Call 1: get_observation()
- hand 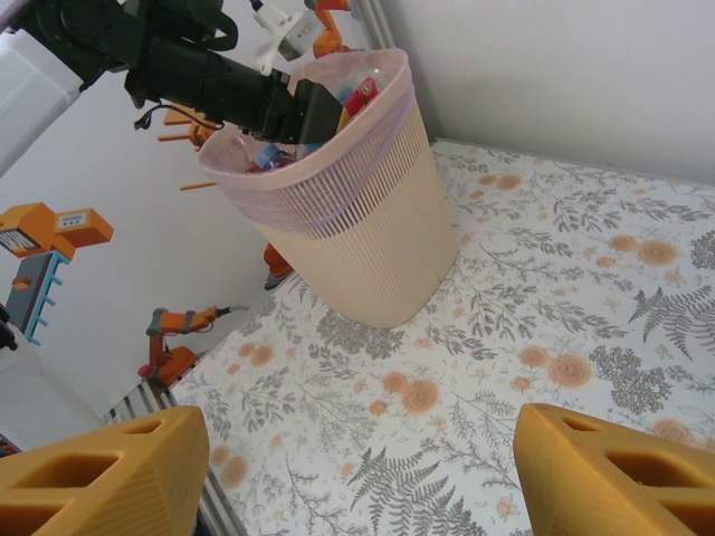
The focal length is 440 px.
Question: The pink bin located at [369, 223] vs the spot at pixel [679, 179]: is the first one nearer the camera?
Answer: yes

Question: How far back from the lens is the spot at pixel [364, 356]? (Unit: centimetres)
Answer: 61.8

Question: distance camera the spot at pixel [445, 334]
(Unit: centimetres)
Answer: 58.7

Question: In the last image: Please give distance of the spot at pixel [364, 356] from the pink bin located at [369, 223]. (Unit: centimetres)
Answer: 21.3

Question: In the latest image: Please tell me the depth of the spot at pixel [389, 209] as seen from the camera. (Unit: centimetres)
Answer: 50.3

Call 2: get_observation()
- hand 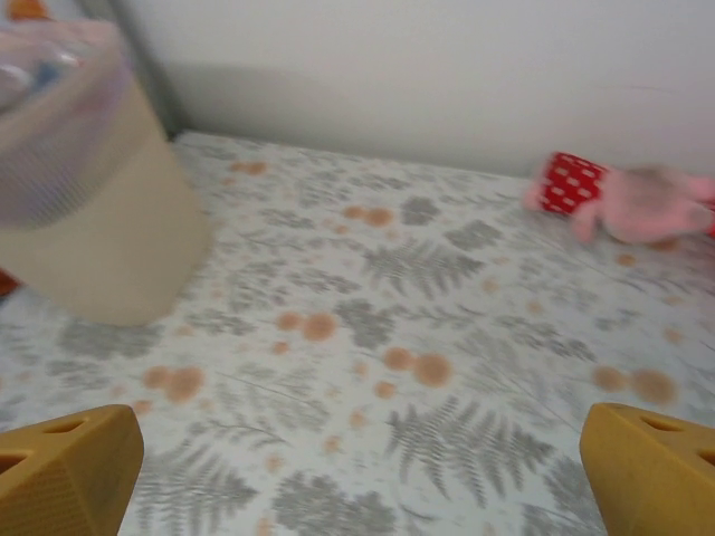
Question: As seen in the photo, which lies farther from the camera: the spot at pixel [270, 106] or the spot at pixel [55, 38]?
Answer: spot at pixel [270, 106]

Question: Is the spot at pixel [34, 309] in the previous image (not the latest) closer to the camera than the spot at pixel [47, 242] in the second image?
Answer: no

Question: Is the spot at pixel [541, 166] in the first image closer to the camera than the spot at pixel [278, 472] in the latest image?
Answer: no

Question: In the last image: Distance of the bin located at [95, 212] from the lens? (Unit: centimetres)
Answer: 45.0

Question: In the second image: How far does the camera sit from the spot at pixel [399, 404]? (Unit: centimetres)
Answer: 46.2

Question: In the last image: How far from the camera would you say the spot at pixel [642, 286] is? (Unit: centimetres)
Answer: 50.1

